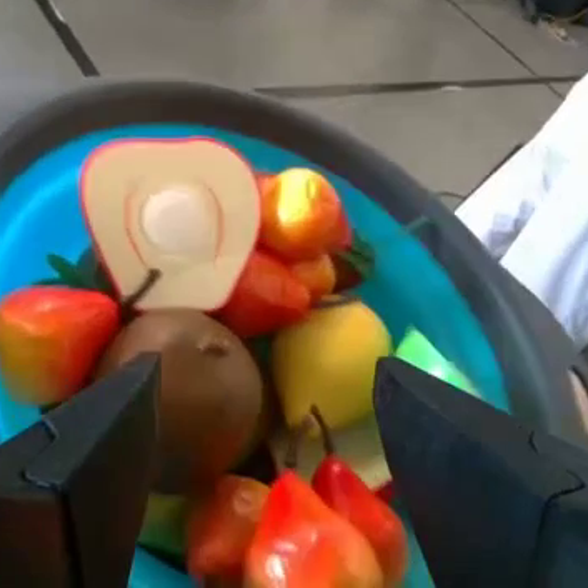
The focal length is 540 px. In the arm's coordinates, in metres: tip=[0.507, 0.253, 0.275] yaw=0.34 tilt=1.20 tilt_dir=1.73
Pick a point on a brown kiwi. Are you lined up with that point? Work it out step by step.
Brown kiwi: at (189, 380)
Spot straight below the gripper: (183, 486)
Gap right in the image ~ -0.008 m
Gap up in the image ~ 0.018 m
Image right, in the arm's axes = (cos(yaw), sin(yaw)) = (cos(0.34), sin(0.34)) = (0.943, 0.333)
Image up, in the arm's axes = (-sin(yaw), cos(yaw)) = (-0.333, 0.943)
Move = gap right * image right + gap up * image up = -0.008 * (0.943, 0.333) + 0.018 * (-0.333, 0.943) = (-0.014, 0.014) m
Goal = tip + move = (0.507, 0.253) + (-0.014, 0.014) = (0.493, 0.267) m
Length of the move = sqrt((-0.014)**2 + 0.014**2) = 0.01980 m
Lined up (within 0.02 m)? 0.01980 < 0.02, so yes
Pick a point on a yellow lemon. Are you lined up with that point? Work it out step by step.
Yellow lemon: at (338, 355)
Spot straight below the gripper: (183, 486)
Gap right in the image ~ 0.047 m
Gap up in the image ~ 0.049 m
Image right, in the arm's axes = (cos(yaw), sin(yaw)) = (cos(0.34), sin(0.34)) = (0.943, 0.333)
Image up, in the arm's axes = (-sin(yaw), cos(yaw)) = (-0.333, 0.943)
Move = gap right * image right + gap up * image up = 0.047 * (0.943, 0.333) + 0.049 * (-0.333, 0.943) = (0.028, 0.062) m
Goal = tip + move = (0.507, 0.253) + (0.028, 0.062) = (0.535, 0.315) m
Length of the move = sqrt(0.028**2 + 0.062**2) = 0.068 m
Lined up (within 0.02 m)? 0.068 >= 0.02, so no
